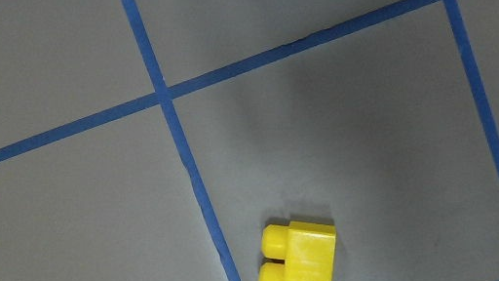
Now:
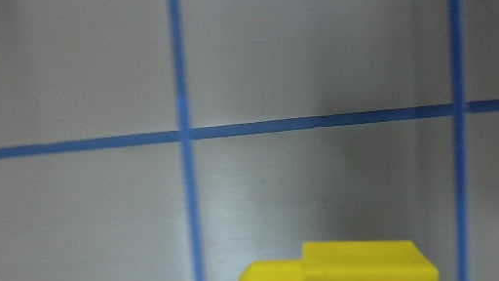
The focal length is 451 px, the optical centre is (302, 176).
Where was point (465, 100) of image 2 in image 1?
out of view
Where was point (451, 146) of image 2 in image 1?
out of view
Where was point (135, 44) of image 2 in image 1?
out of view
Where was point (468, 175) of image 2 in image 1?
out of view
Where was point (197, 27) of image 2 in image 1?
out of view
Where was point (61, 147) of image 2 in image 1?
[338, 28]
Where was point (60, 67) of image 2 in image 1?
out of view
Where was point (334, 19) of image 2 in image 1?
out of view
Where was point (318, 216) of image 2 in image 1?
out of view
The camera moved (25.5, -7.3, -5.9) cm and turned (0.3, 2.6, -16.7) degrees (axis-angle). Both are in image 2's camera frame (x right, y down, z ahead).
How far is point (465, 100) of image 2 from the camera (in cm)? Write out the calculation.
Match in image 1: out of view, so can't triangulate
Depth by eye ≈ 38.9 cm
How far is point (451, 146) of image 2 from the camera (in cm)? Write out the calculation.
Match in image 1: out of view, so can't triangulate
Depth by eye ≈ 39.4 cm
